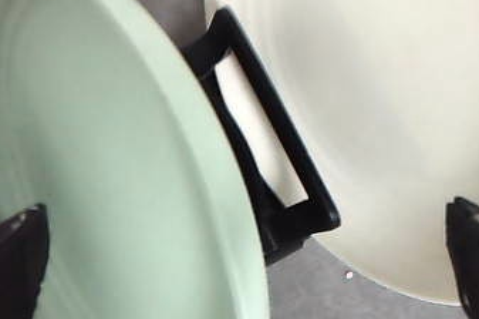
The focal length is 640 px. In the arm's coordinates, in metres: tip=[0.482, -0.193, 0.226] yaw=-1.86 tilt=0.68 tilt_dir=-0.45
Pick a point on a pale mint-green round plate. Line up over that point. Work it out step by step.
Pale mint-green round plate: at (73, 108)
Where the gripper would land: (234, 235)
Error right in the picture: about -0.054 m
Error up in the picture: about 0.054 m
Picture right, in the arm's axes = (cos(yaw), sin(yaw)) = (cos(-1.86), sin(-1.86)) = (-0.285, -0.958)
Picture up, in the arm's axes = (-sin(yaw), cos(yaw)) = (0.958, -0.285)
Move = error right * picture right + error up * picture up = -0.054 * (-0.285, -0.958) + 0.054 * (0.958, -0.285) = (0.067, 0.036) m
Goal = tip + move = (0.482, -0.193) + (0.067, 0.036) = (0.549, -0.157) m
Distance to move = sqrt(0.067^2 + 0.036^2) = 0.076 m
Lined up before moving (within 0.02 m)? 0.076 >= 0.02, so no
